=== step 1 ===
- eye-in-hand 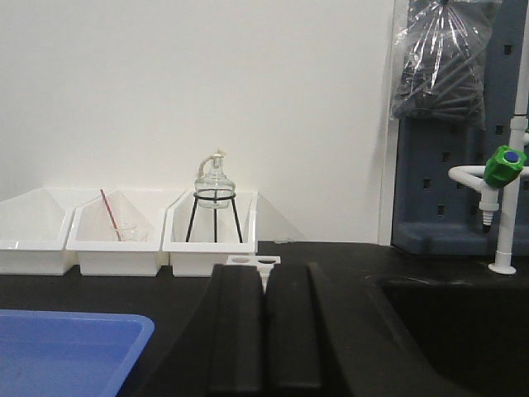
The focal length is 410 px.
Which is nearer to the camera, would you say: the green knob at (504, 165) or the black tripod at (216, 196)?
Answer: the green knob
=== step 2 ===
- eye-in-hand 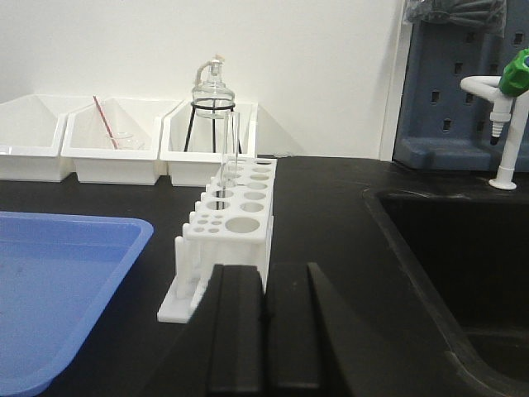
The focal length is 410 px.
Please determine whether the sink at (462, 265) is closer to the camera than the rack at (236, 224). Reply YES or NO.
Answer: NO
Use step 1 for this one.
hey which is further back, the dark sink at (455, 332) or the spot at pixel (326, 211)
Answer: the spot at pixel (326, 211)
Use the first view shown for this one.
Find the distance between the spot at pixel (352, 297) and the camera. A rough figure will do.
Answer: 65 cm
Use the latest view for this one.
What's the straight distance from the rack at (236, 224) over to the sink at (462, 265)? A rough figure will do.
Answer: 55 cm
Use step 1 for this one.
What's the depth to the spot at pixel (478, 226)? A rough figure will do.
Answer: 88 cm
